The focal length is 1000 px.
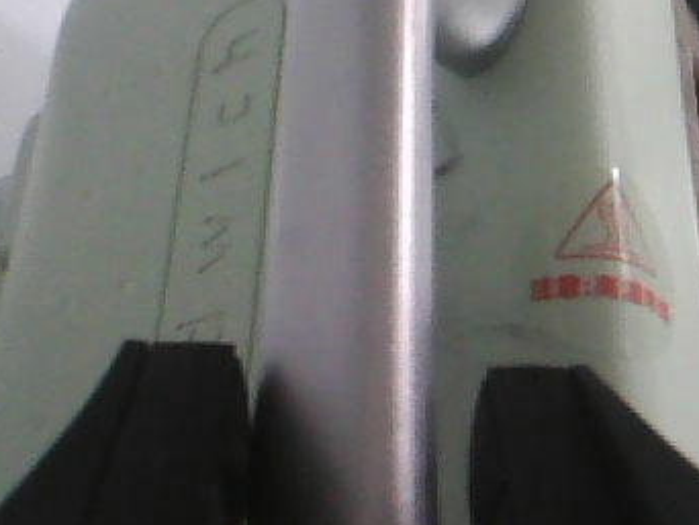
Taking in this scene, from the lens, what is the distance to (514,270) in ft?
0.465

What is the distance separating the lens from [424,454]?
0.107 m

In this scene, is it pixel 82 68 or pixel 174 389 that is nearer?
pixel 174 389

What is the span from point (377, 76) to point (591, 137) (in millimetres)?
40

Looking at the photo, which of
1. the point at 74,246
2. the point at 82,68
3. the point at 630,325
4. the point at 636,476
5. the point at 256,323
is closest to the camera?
the point at 636,476

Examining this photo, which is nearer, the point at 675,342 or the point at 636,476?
the point at 636,476

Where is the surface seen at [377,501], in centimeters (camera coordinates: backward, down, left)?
(-10.3, 2.4, -0.3)

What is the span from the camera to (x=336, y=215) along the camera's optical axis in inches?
4.49

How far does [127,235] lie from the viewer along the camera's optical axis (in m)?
0.212

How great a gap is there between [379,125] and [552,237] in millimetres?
37

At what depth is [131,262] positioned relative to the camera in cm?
20.8

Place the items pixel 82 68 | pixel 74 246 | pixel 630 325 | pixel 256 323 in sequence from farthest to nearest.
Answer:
pixel 82 68 → pixel 74 246 → pixel 256 323 → pixel 630 325

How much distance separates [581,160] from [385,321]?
4.9 centimetres

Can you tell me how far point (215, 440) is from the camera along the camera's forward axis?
9.6 centimetres

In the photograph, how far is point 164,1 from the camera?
231 millimetres

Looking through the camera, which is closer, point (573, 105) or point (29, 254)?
point (573, 105)

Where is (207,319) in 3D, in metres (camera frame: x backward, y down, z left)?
(-0.185, 0.010, 0.026)

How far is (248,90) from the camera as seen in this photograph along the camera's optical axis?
199 mm

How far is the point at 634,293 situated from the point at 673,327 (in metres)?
0.011

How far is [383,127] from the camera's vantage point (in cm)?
11.6

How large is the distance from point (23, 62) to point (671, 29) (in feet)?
0.891

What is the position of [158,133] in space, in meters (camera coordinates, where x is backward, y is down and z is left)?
(-0.216, -0.028, 0.041)

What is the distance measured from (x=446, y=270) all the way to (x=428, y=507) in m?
0.049
